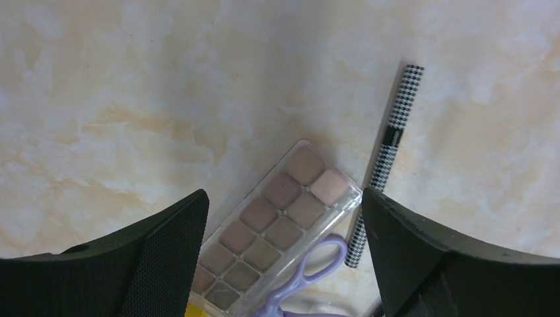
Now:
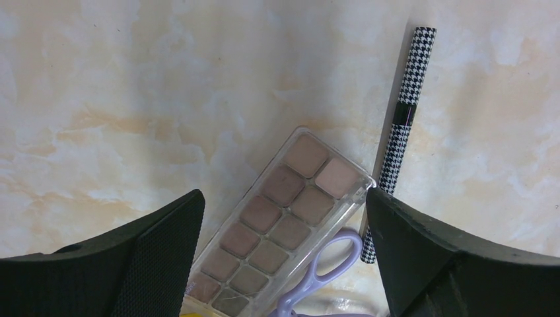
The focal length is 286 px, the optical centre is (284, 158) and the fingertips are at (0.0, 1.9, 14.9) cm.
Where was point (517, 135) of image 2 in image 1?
[487, 163]
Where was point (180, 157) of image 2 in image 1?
[192, 157]
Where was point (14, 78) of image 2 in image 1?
[52, 74]
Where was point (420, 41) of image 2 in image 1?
[410, 77]
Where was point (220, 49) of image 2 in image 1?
[239, 66]
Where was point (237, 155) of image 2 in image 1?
[243, 159]
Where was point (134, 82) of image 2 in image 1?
[158, 86]
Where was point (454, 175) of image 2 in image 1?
[432, 194]
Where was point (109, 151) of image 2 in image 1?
[128, 146]
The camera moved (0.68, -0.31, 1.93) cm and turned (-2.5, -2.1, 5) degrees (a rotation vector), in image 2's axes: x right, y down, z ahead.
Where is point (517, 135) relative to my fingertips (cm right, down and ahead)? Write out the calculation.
In image 1: (487, 163)
Lens distortion: small
Corrected for the turn = (487, 163) rotated by (2.5, 2.1, -5) degrees = (503, 132)
Disparity in x = 503 - 517 = -14 px
Pixels from centre = 503 - 284 = 219 px
Depth = (focal length × move right - pixels from centre × move ahead) / disparity = (286 × 0.68 - 219 × 1.93) / (-14) = (194.48 - 422.67) / (-14) = -228.19 / (-14) = 16.3 cm
Right of the camera ≈ 13.4 cm
Down from the camera ≈ -1.4 cm
Offset = (right, down, depth) - fingertips = (13.4, -1.4, 16.3) - (0.0, 1.9, 14.9) = (13.4, -3.3, 1.4) cm
Between the fingers? no
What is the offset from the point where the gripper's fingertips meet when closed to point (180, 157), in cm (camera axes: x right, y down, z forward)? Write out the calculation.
In image 1: (192, 157)
Lens distortion: small
Corrected for the turn = (192, 157) rotated by (2.5, 2.1, -5) degrees = (203, 152)
Disparity in x = 203 - 180 = 23 px
Pixels from centre = 203 - 284 = -81 px
Depth = (focal length × move right - pixels from centre × move ahead) / disparity = (286 × 0.68 - (-81) × 1.93) / 23 = (194.48 - (-156.33)) / 23 = 350.81 / 23 = 15.3 cm
Right of the camera = (x - centre x) × depth / focal length = (180 - 284) × 15.3 / 286 = -5.6 cm
Down from the camera = (y - centre y) × depth / focal length = (157 - 158) × 15.3 / 286 = -0.1 cm
Offset = (right, down, depth) - fingertips = (-5.6, -0.1, 15.3) - (0.0, 1.9, 14.9) = (-5.6, -2.0, 0.4) cm
Between the fingers? no
